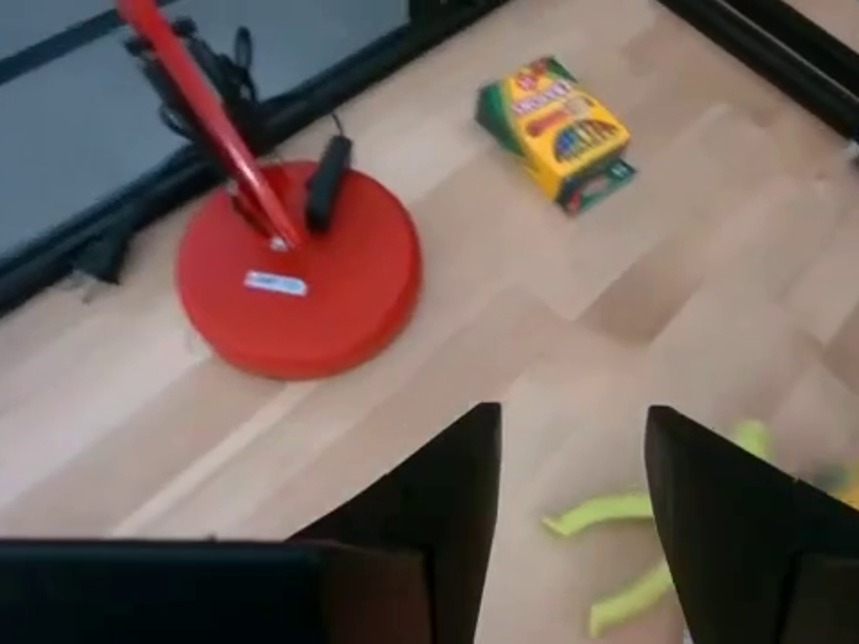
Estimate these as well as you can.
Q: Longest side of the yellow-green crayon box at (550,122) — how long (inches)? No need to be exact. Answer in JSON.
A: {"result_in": 5}
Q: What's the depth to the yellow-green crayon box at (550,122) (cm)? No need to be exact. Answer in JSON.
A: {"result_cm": 42}
